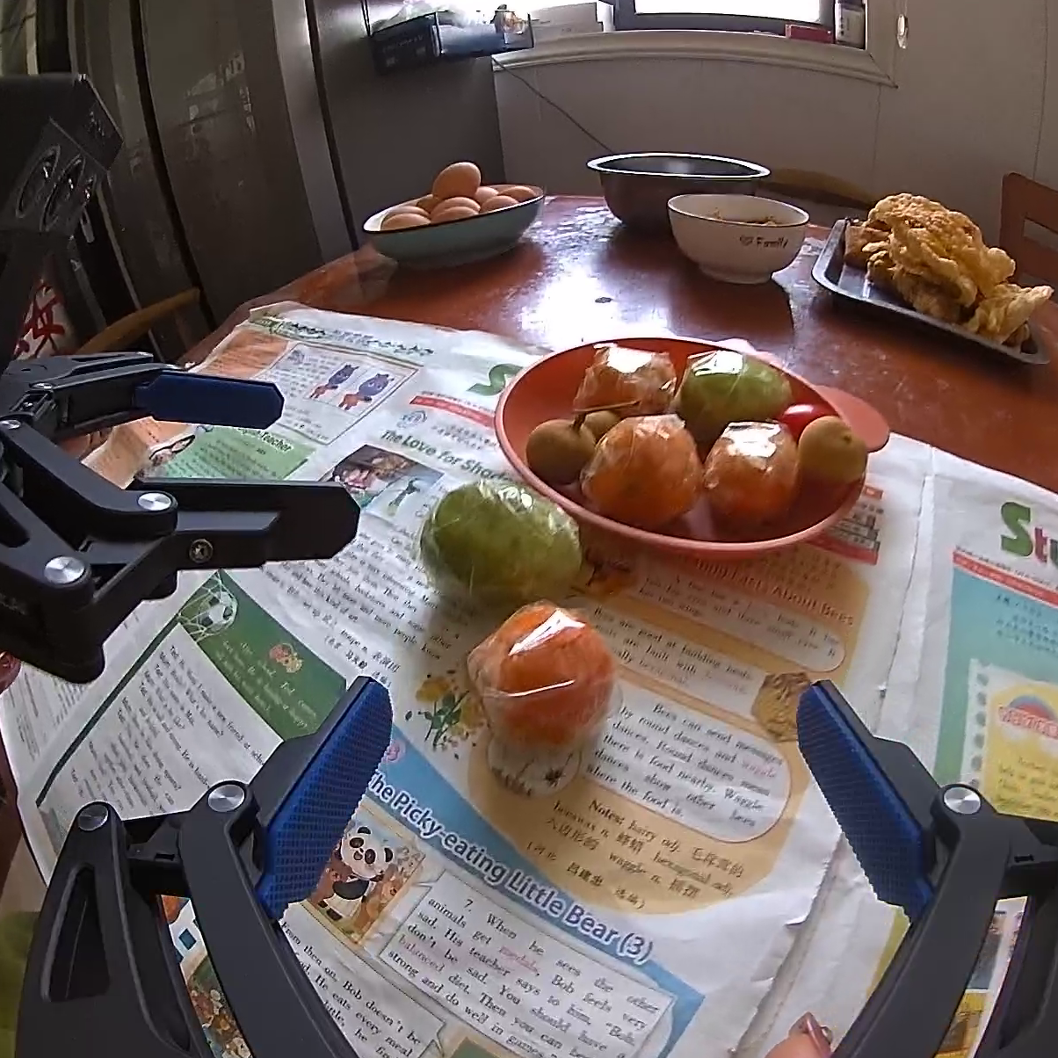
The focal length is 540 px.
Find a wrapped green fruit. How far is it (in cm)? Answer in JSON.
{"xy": [503, 540], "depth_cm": 16.3}
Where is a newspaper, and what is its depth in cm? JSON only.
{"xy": [686, 804], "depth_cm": 13.8}
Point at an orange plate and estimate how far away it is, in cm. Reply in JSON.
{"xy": [529, 463], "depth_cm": 20.6}
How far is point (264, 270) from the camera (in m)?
0.785
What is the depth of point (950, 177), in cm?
76.8
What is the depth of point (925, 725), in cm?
14.5
